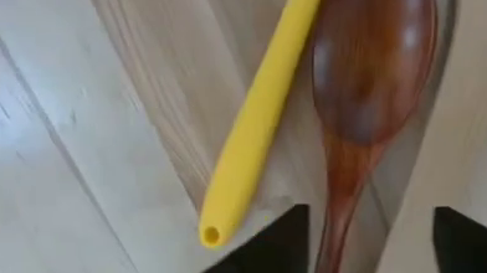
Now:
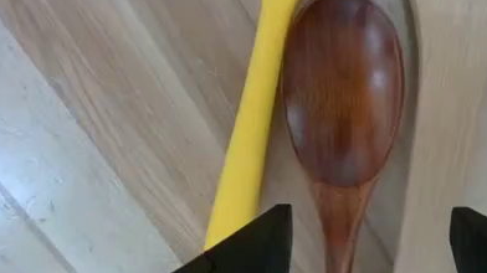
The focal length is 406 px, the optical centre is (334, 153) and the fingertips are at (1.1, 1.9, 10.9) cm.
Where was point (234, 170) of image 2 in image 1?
[253, 110]
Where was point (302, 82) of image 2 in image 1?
[334, 31]
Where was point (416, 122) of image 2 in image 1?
[439, 91]
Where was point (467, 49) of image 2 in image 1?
out of view
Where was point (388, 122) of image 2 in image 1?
[411, 85]
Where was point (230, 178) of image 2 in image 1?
[247, 117]
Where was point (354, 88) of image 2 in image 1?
[384, 45]
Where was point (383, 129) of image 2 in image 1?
[405, 92]
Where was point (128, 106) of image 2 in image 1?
[160, 30]
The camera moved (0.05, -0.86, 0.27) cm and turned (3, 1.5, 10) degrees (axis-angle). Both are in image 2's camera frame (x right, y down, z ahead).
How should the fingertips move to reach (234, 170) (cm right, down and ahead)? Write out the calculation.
Match in image 1: (253, 110)
Lens distortion: small
With the camera's turn undone = (253, 110) rotated by (-3, -1.5, -10) degrees = (238, 147)
Disparity in y = 147 - 170 = -23 px
Pixels from centre = 147 - 153 = -6 px
Depth = (focal length * move down - pixels from centre * move ahead) / disparity = (406 * (-0.86) - (-6) * 0.27) / (-23) = (-349.16 - (-1.62)) / (-23) = -347.54 / (-23) = 15.1 cm
Right of the camera = (x - centre x) * depth / focal length = (234 - 334) * 15.1 / 406 = -3.7 cm
Down from the camera = (y - centre y) * depth / focal length = (170 - 153) * 15.1 / 406 = 0.6 cm
From the fingertips = (right, down, depth) - fingertips = (-3.7, 0.6, 15.1) - (1.1, 1.9, 10.9) = (-4.8, -1.3, 4.2) cm
Between the fingers? no
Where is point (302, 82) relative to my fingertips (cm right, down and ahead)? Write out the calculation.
Match in image 1: (334, 31)
Lens distortion: small
With the camera's turn undone = (334, 31) rotated by (-3, -1.5, -10) degrees = (304, 56)
Disparity in y = 56 - 82 = -26 px
Pixels from centre = 56 - 153 = -97 px
Depth = (focal length * move down - pixels from centre * move ahead) / disparity = (406 * (-0.86) - (-97) * 0.27) / (-26) = (-349.16 - (-26.19)) / (-26) = -322.97 / (-26) = 12.4 cm
Right of the camera = (x - centre x) * depth / focal length = (302 - 334) * 12.4 / 406 = -1.0 cm
Down from the camera = (y - centre y) * depth / focal length = (82 - 153) * 12.4 / 406 = -2.2 cm
From the fingertips = (right, down, depth) - fingertips = (-1.0, -2.2, 12.4) - (1.1, 1.9, 10.9) = (-2.1, -4.1, 1.5) cm
Between the fingers? no
